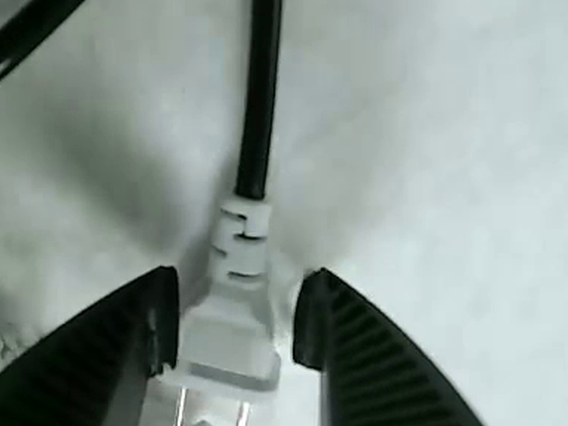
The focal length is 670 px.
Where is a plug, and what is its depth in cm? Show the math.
Position in the image: (230, 360)
Opposite edges: (189, 307), (273, 334)
Span in the image = √((273 - 189)² + (334 - 307)²) = 88 px
Real span ≈ 1.7 cm
Distance from the camera = focal length × real span / span in the image = 670 × 1.7 / 88 = 12.9 cm
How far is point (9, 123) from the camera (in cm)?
11.6
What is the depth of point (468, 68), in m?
0.106
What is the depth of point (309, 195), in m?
0.119
